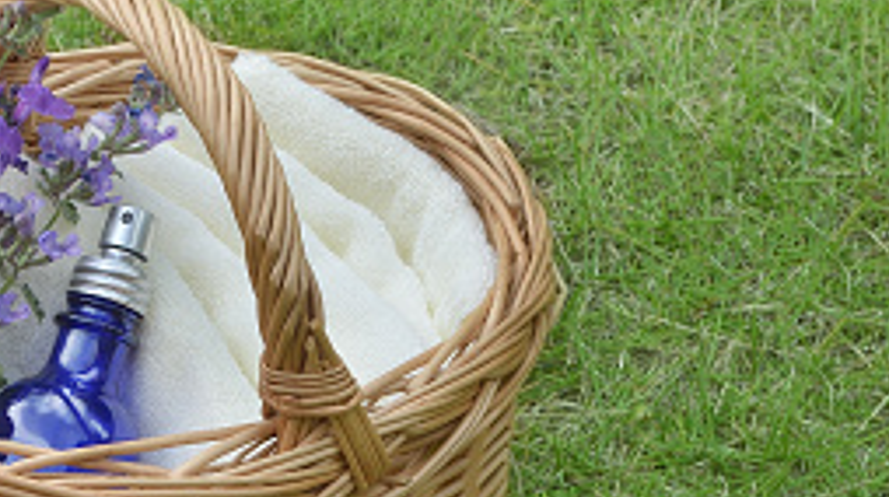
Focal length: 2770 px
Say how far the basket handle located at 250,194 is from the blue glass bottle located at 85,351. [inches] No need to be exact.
approximately 4 in
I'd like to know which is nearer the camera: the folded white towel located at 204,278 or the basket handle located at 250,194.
the basket handle
